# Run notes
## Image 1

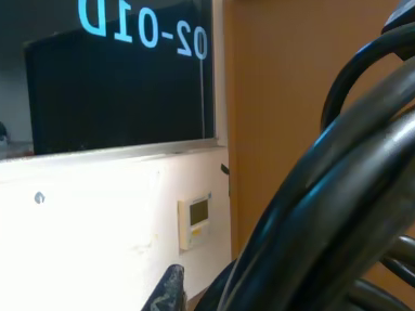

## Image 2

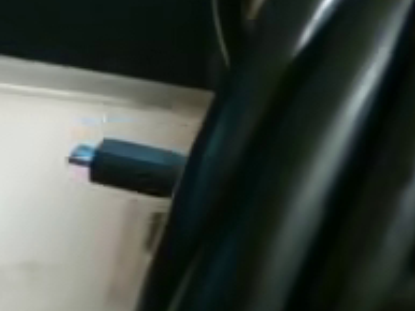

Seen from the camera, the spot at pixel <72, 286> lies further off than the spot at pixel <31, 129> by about 11 cm.
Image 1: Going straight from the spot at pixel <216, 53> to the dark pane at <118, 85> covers 38 cm.
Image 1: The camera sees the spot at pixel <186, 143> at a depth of 92 cm.
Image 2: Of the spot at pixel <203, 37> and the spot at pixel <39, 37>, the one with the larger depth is the spot at pixel <203, 37>.
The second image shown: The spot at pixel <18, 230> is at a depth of 68 cm.
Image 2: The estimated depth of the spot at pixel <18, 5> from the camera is 67 cm.
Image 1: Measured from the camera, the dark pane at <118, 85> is 74 cm away.
